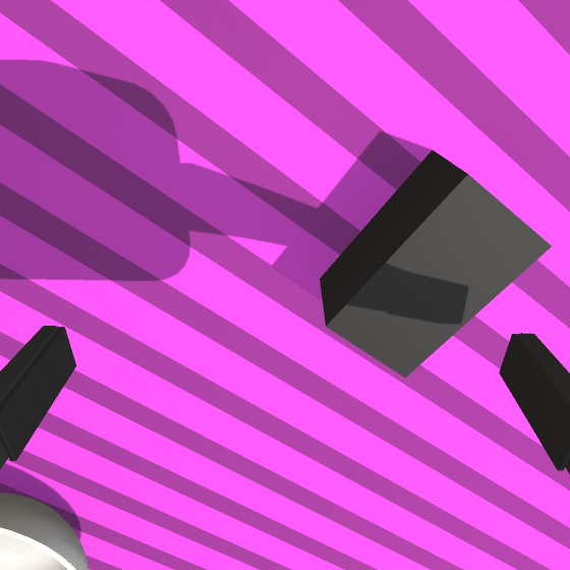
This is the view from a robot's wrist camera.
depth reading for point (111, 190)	12.1 centimetres
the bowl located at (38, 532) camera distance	15.6 centimetres
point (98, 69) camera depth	10.7 centimetres
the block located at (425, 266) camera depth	10.1 centimetres
